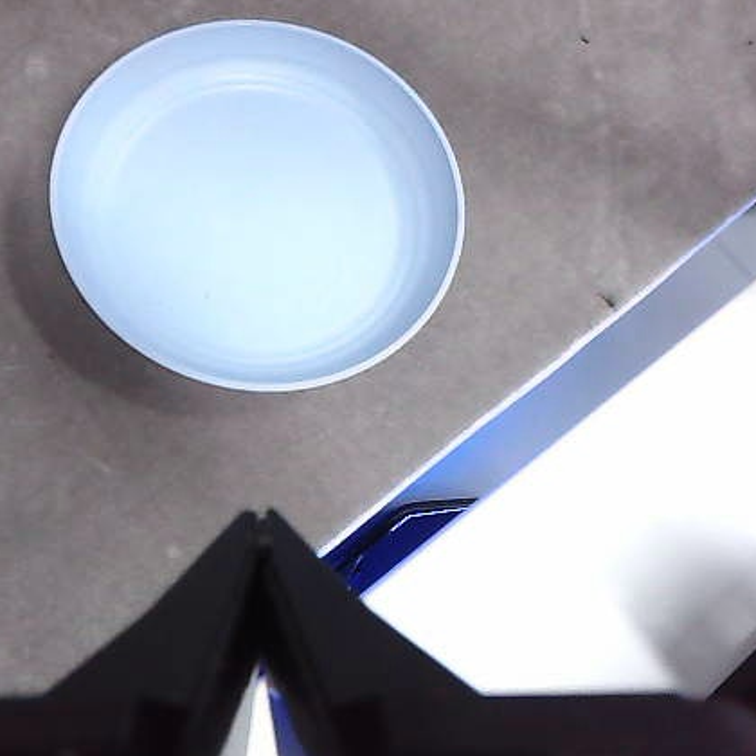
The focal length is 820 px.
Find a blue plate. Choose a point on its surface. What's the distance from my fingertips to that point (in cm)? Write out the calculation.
Where the fingertips would meet: pixel (264, 568), depth ≈ 12.3 cm
Blue plate: pixel (256, 202), depth ≈ 41.5 cm
Ahead = object depth − fingertip depth = 41.5 − 12.3 = 29.2 cm
Right of the fingertips ≈ -0.2 cm
Down from the fingertips ≈ -11.6 cm
Total distance = √(ahead² + right² + down²) = √(29.2² + (-0.2)² + (-11.6)²) = 31.4 cm
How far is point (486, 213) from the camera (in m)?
0.430
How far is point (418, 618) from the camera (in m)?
0.360
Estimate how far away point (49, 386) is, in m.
0.379
